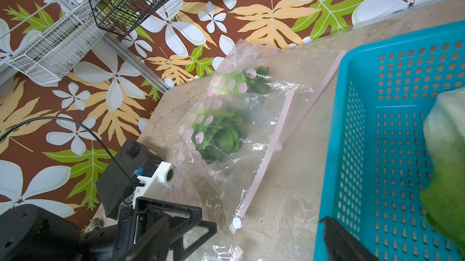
[request] What's the sideways correction so the jaws line up with the blue basket seen at column 394, row 74? [centimetres] A rough figure will do.
[reply] 22 centimeters right, approximately.
[request] how far forward must the claw go to be level with the blue basket seen at column 394, row 74
[centimetres] A rough figure will do.
[reply] Close to 21 centimeters.
